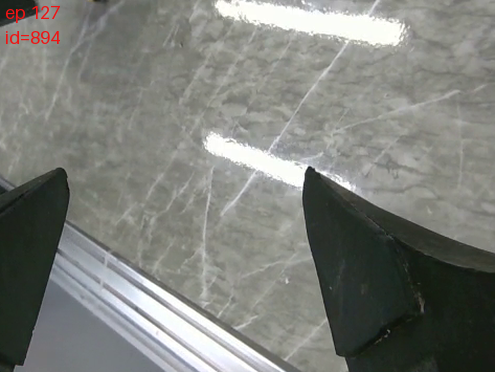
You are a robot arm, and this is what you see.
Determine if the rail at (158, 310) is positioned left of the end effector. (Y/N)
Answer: Y
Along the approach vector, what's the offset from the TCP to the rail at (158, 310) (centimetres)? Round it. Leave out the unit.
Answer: 6
